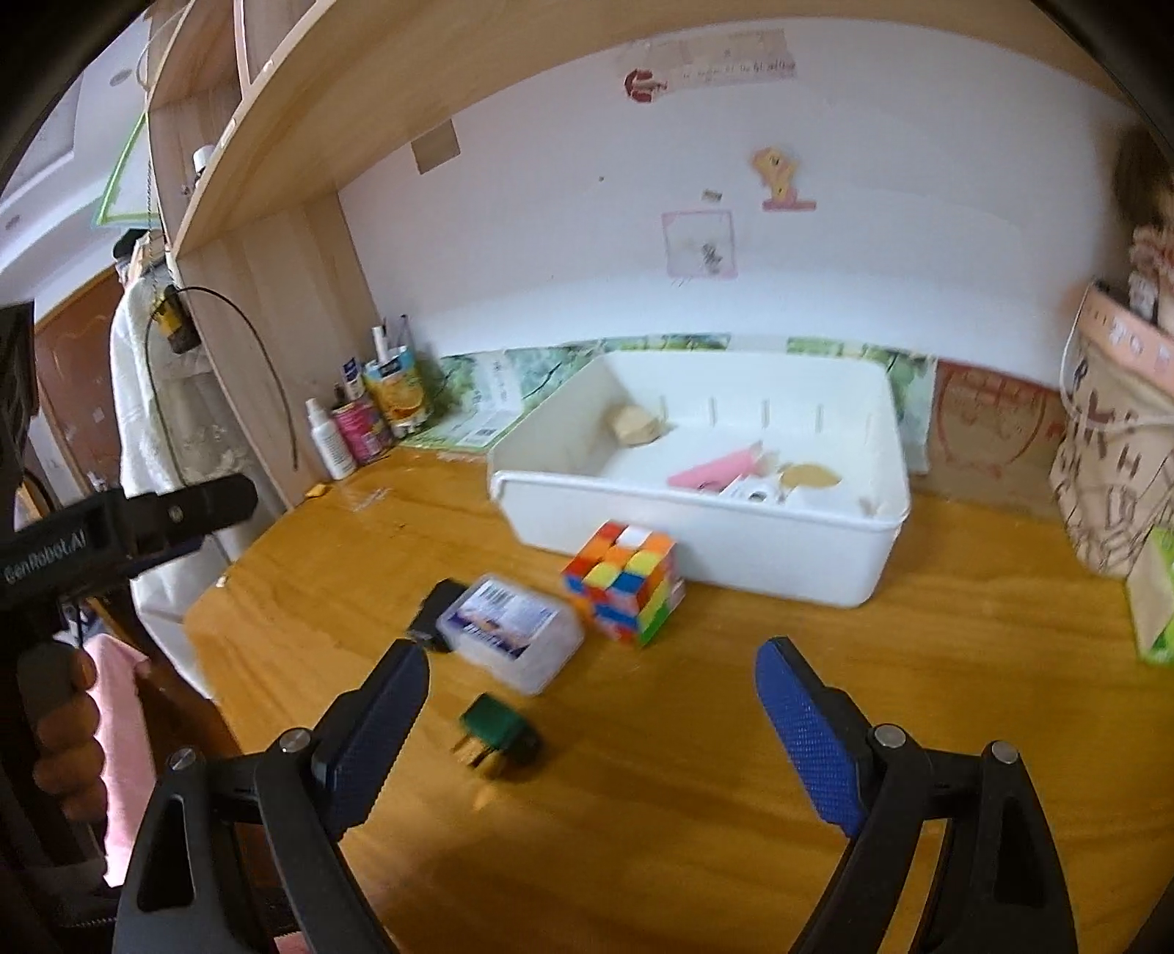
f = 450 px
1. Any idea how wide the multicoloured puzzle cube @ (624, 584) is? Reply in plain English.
Maybe 7.2cm.
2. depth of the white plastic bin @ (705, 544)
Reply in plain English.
Maybe 29.0cm.
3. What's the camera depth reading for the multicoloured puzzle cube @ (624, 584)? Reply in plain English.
The depth is 26.7cm.
